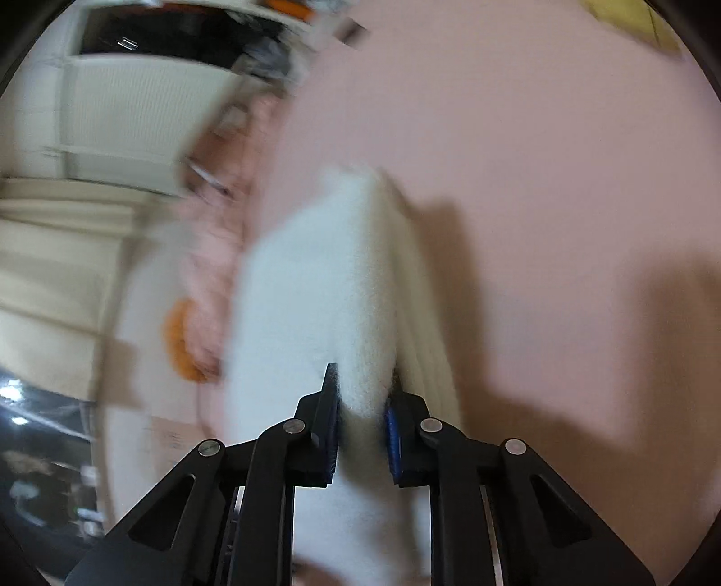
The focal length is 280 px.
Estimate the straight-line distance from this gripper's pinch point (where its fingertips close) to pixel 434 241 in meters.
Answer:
0.08

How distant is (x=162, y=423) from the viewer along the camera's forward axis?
2.506ft

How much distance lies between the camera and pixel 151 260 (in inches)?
49.62

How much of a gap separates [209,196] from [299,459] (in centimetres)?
118.6

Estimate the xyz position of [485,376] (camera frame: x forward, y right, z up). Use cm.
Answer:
(10.9, 5.5, -3.2)

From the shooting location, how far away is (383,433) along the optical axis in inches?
3.70

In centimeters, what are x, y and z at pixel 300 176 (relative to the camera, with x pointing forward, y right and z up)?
(40.8, -9.3, 20.4)

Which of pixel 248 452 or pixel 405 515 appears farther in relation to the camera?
pixel 405 515

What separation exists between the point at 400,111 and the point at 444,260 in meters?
0.15

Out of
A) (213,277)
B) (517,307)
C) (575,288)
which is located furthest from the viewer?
(213,277)

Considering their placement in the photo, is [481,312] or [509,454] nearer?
[509,454]

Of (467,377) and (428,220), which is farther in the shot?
(428,220)

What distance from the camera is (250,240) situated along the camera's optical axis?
722mm

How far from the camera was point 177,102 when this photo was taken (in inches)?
35.52

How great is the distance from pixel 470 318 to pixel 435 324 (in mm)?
19

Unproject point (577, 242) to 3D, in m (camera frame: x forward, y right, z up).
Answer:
(0.080, 0.084, 0.023)

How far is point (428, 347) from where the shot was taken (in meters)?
0.13

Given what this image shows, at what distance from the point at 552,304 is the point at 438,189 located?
97 millimetres

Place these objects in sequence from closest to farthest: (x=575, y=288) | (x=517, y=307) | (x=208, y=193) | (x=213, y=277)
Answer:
(x=575, y=288) < (x=517, y=307) < (x=213, y=277) < (x=208, y=193)

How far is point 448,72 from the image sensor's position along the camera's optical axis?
5.88 inches

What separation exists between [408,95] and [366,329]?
0.692ft

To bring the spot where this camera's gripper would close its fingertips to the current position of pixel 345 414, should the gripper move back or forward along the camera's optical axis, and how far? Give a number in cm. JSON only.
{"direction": "back", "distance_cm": 3.3}

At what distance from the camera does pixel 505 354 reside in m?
0.10

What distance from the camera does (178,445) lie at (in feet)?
2.40

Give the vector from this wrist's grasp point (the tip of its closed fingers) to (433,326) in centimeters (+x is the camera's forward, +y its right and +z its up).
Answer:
(0.5, 3.6, 2.5)

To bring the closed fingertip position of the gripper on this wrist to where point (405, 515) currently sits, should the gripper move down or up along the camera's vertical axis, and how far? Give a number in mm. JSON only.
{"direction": "down", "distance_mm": 59}

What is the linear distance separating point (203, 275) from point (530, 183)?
76.2 cm
